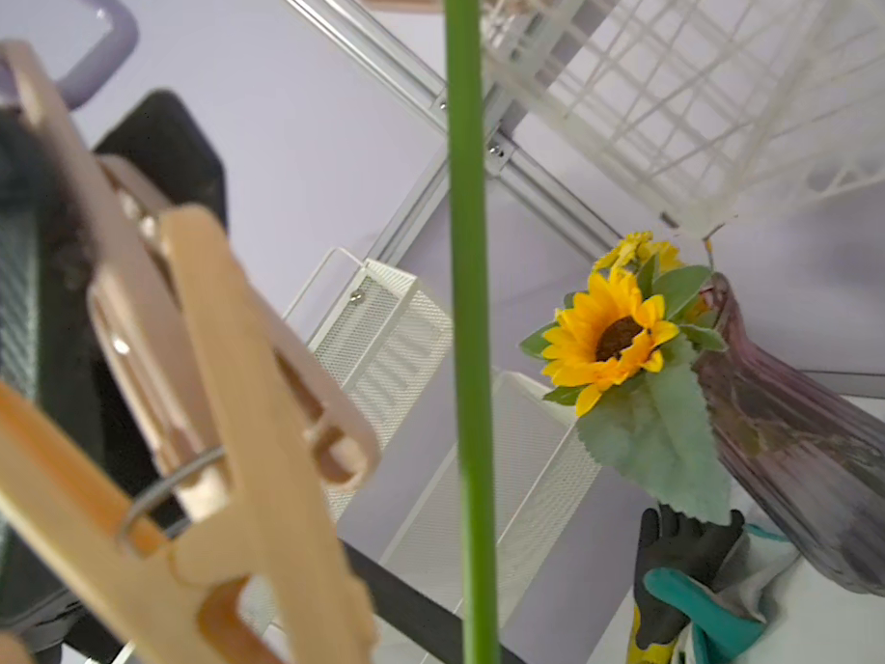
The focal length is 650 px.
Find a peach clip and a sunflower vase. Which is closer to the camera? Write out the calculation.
Peach clip: at (156, 331), depth ~ 7.9 cm
Sunflower vase: at (829, 472), depth ~ 39.6 cm
Depths: 7.9 < 39.6
Answer: peach clip
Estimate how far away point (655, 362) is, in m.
0.324
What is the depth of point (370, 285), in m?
0.627
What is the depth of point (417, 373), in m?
0.529
